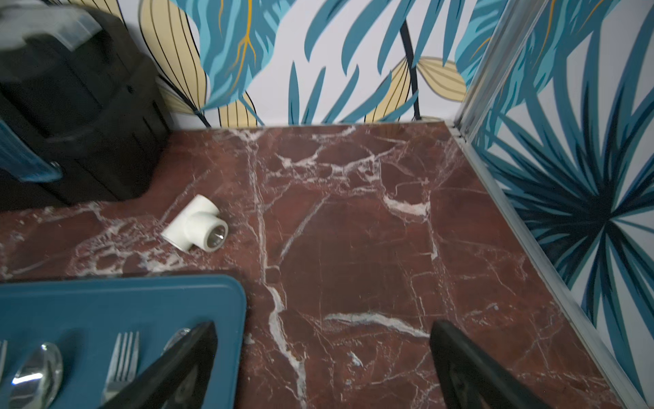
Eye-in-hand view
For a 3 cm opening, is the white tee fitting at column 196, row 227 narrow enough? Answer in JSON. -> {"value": false}
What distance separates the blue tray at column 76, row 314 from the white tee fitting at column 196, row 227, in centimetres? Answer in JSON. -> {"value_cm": 14.0}
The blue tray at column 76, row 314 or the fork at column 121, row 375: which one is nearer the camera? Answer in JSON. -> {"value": "fork"}
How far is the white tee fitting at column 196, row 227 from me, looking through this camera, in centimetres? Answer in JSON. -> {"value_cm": 26.3}
